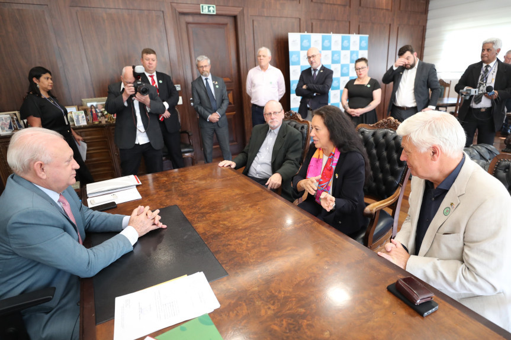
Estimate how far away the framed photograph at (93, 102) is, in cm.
373.0
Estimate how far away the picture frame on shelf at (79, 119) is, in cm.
349.8
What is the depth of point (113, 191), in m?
1.678
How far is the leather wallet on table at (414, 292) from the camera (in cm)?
75.5
